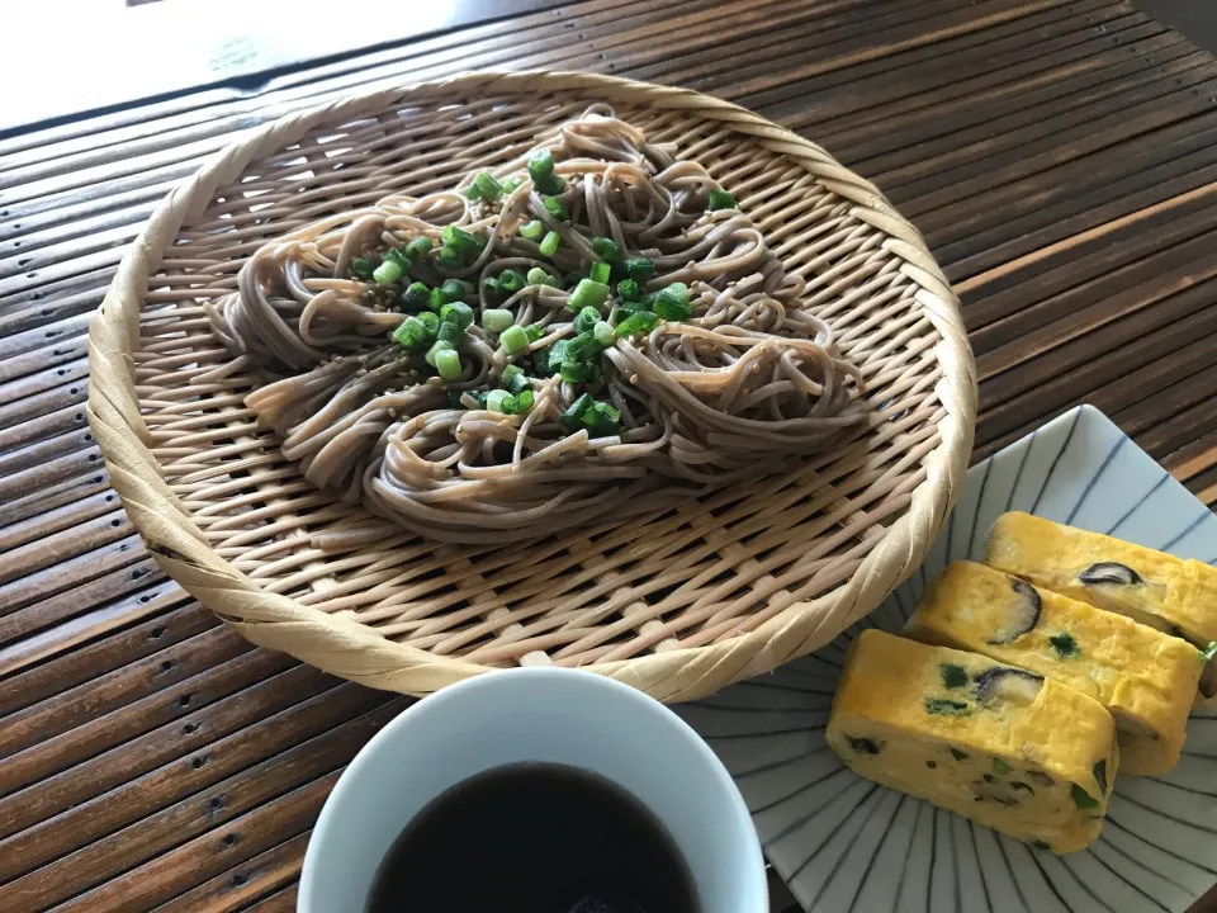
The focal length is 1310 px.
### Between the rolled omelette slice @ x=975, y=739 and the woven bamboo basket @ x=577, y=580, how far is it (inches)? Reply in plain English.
Close to 4.0 inches.

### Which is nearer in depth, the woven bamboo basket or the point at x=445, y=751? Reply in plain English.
The nearer one is the point at x=445, y=751.

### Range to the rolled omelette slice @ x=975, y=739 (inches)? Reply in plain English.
The rolled omelette slice @ x=975, y=739 sits about 11.5 inches away.

